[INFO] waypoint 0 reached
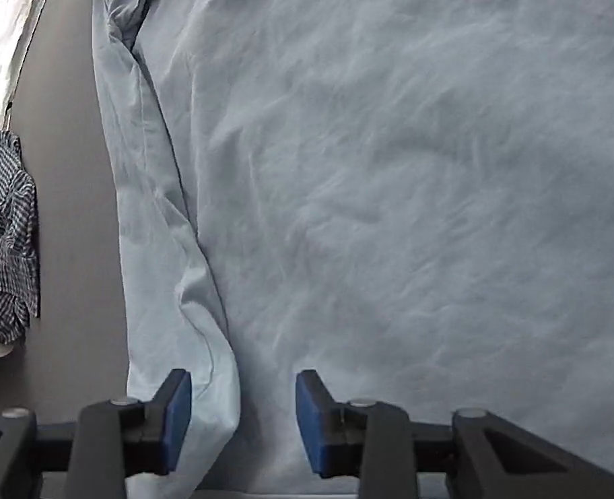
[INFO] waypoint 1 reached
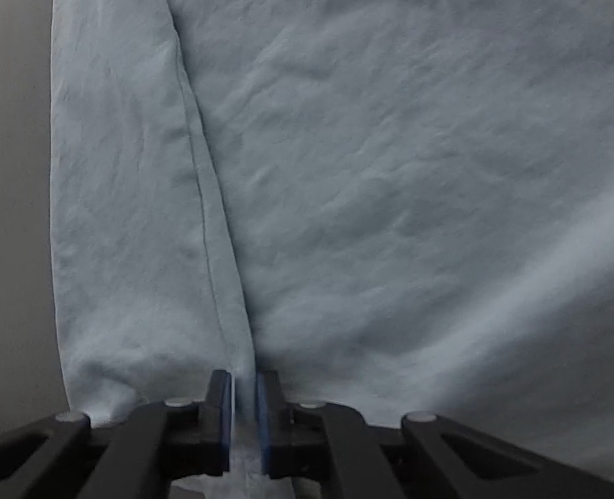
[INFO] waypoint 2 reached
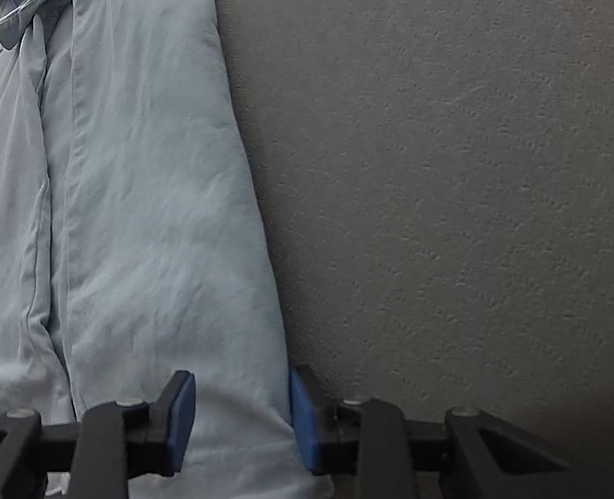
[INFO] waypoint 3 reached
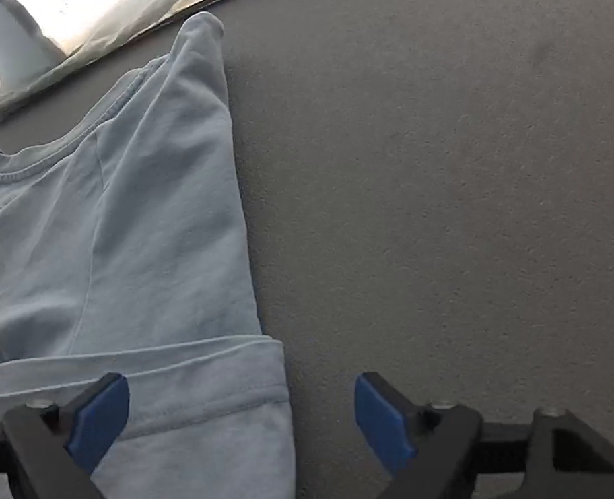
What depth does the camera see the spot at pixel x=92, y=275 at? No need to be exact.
22 cm
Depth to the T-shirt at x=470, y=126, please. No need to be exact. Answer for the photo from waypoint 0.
16 cm
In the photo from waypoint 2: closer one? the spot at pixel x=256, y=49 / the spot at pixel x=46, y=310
the spot at pixel x=256, y=49
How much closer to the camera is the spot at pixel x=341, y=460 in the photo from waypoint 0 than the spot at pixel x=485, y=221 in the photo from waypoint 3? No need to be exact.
10 cm
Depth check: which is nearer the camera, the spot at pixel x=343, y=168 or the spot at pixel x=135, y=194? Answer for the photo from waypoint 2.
the spot at pixel x=343, y=168
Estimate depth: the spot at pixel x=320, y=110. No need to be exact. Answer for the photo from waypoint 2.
19 cm
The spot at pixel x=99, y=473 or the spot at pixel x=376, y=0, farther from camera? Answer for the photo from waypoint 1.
the spot at pixel x=376, y=0
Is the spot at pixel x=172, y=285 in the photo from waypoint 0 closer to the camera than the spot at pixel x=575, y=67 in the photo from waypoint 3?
nope
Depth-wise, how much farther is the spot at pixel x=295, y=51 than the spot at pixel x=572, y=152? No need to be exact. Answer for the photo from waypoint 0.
9 cm
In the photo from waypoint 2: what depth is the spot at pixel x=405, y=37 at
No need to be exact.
18 cm
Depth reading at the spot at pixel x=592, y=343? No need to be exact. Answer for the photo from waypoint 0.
13 cm
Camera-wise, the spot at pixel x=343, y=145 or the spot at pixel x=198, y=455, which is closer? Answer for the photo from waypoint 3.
the spot at pixel x=198, y=455
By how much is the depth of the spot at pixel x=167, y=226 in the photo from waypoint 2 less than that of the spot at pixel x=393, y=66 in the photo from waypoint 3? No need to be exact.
6 cm
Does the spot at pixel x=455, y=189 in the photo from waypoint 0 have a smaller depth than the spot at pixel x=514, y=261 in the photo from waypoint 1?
nope
